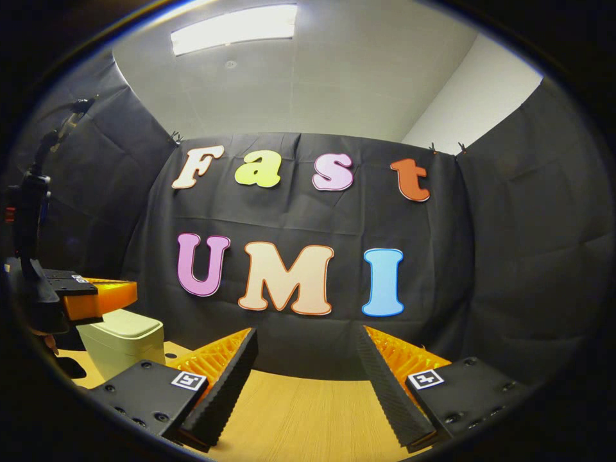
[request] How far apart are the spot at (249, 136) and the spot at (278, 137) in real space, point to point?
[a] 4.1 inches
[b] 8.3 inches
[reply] b
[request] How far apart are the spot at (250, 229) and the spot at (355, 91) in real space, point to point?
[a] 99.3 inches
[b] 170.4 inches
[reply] a
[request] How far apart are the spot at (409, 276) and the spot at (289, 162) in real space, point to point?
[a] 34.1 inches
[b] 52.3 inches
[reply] a
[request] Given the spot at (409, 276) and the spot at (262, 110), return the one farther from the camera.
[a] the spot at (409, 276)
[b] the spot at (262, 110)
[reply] b
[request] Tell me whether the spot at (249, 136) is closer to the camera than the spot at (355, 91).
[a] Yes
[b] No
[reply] a
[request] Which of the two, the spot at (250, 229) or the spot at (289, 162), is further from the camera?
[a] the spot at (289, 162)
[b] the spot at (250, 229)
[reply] a
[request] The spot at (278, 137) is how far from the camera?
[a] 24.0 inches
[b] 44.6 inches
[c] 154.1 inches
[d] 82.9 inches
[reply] b
